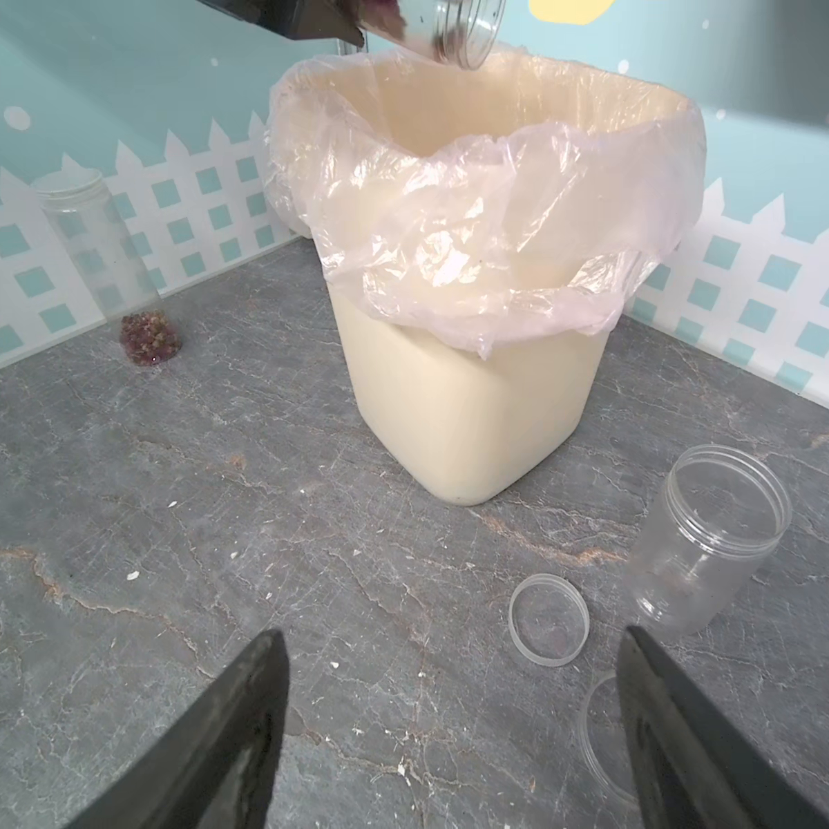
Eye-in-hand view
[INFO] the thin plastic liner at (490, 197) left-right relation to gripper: Right.
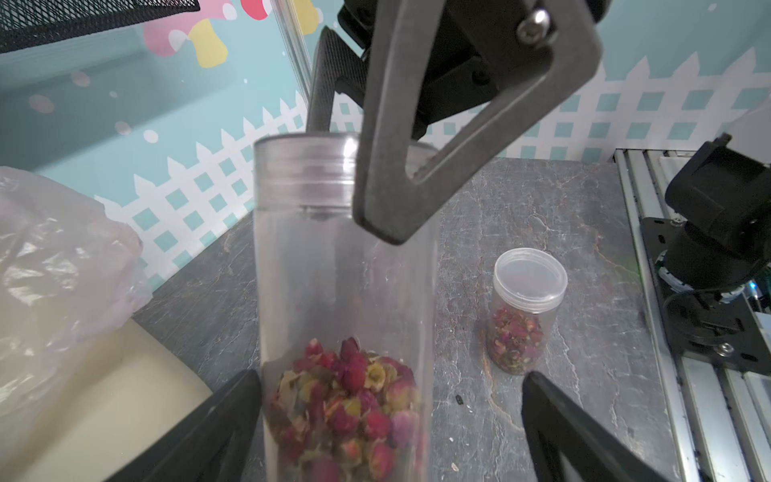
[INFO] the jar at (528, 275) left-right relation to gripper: Right.
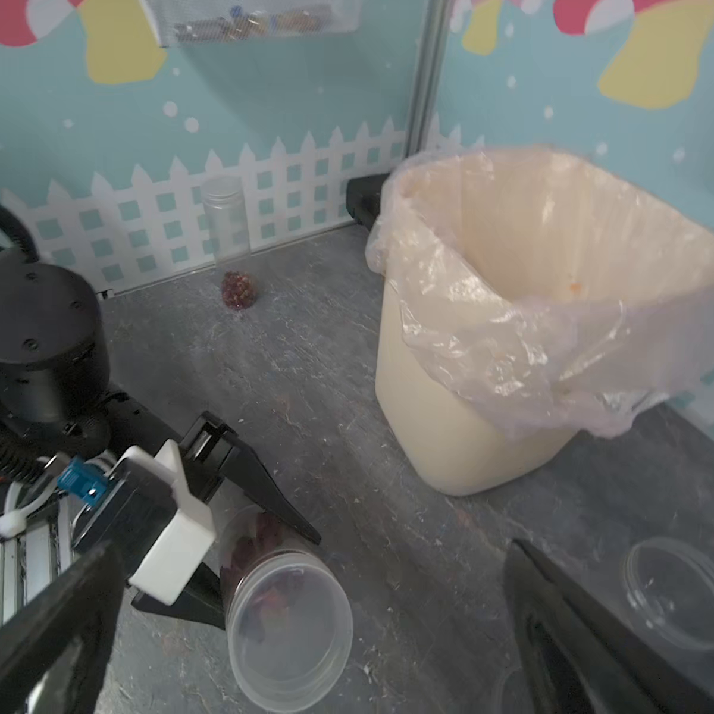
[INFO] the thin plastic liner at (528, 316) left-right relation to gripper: Right.
